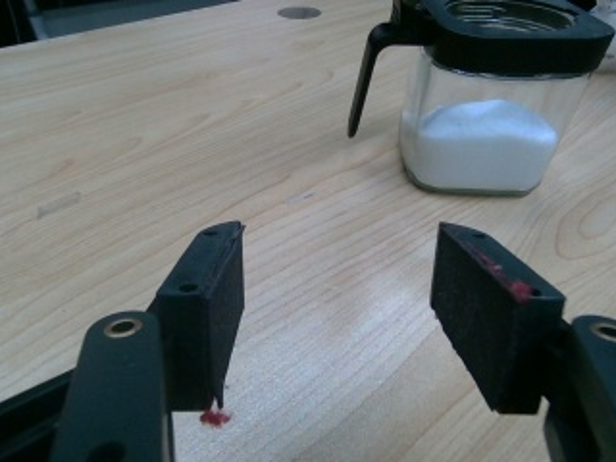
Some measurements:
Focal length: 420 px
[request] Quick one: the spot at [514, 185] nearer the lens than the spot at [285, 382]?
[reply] no
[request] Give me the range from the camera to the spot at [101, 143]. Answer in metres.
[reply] It's roughly 0.259 metres from the lens.
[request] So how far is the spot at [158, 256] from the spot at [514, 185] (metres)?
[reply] approx 0.181 metres
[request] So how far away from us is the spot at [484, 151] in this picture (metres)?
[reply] That's 0.205 metres.
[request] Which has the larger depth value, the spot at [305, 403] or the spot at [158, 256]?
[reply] The spot at [158, 256] is the more distant one.
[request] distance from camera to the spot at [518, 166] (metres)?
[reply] 0.210 metres.
